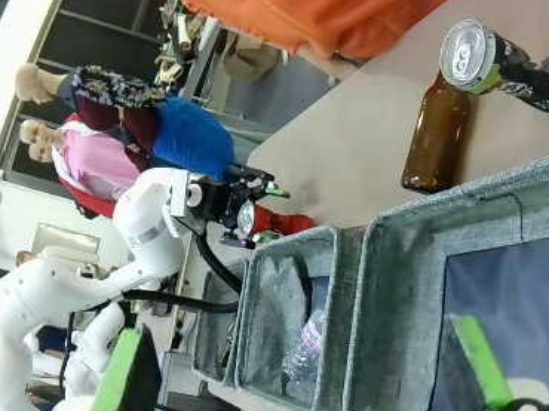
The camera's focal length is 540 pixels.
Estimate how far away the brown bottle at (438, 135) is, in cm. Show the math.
Physical size ~ 5.4 cm
Edge pixels: (416, 129), (463, 142)
Size in the image = sqrt((463 - 416)**2 + (142 - 129)**2) = 49 px
Depth = focal length * physical size / size in the image = 540 * 5.4 / 49 = 59.5 cm
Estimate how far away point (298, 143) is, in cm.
106.1
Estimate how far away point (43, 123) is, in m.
2.934
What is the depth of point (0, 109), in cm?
512.0
